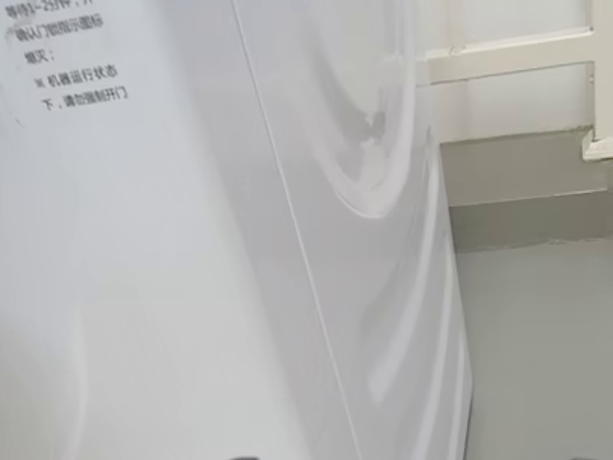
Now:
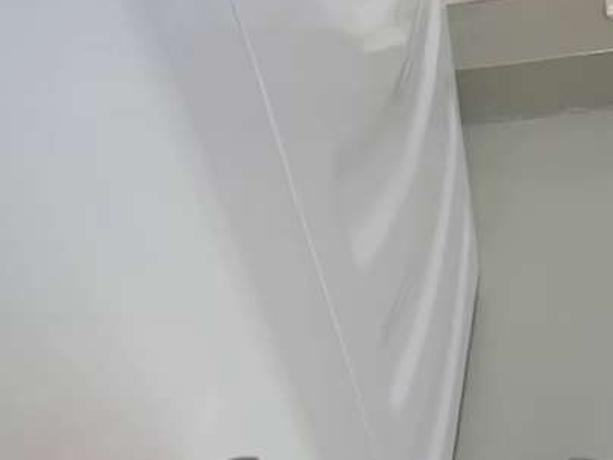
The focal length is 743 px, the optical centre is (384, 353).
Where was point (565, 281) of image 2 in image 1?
[551, 397]
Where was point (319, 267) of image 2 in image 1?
[345, 406]
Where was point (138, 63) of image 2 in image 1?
[232, 279]
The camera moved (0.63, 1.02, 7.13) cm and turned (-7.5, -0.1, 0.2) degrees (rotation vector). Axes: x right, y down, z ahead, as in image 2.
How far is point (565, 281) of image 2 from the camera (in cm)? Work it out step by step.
Same point in image 1: (551, 397)
Lens distortion: small
Corrected for the turn = (551, 397) rotated by (7.5, 0.1, -0.2) degrees = (552, 299)
Shift in y = 299 − 281 = 18 px
Pixels from centre = 299 − 353 = -54 px
Depth = (focal length × move down − pixels from centre × move ahead) ÷ shift = (743 × 1.02 − (-54) × 7.13) ÷ 18 = (757.86 − (-385.02)) ÷ 18 = 1142.88 ÷ 18 = 63.5 cm
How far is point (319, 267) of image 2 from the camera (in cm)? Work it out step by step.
Same point in image 1: (345, 406)
Lens distortion: small
Corrected for the turn = (345, 406) rotated by (7.5, 0.1, -0.2) degrees = (346, 309)
Shift in y = 309 − 267 = 42 px
Pixels from centre = 309 − 353 = -44 px
Depth = (focal length × move down − pixels from centre × move ahead) ÷ shift = (743 × 1.02 − (-44) × 7.13) ÷ 42 = (757.86 − (-313.72)) ÷ 42 = 1071.58 ÷ 42 = 25.5 cm
